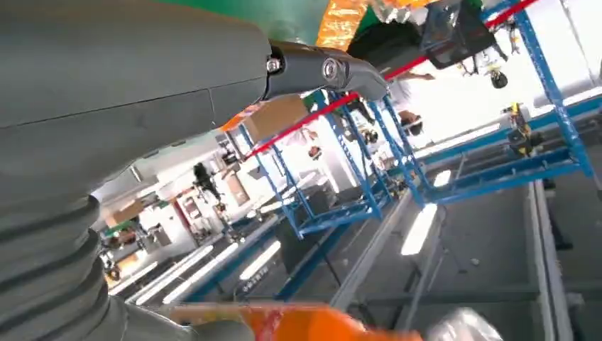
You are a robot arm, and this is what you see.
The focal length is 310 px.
Prompt: Less than 36 cm between the lens and pixel (422, 18)?
Response: No

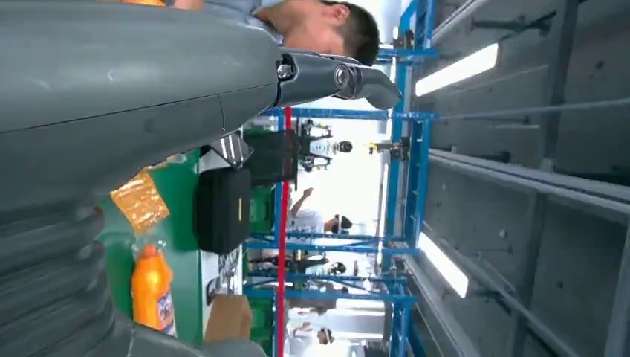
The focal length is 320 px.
Prompt: Less than 200 cm between the lens and pixel (238, 147)?
Response: Yes

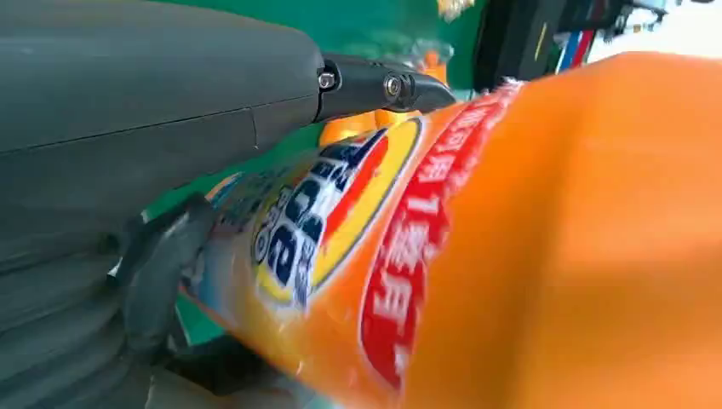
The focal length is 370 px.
Prompt: Less than 100 cm between the lens and pixel (560, 49)?
Response: No

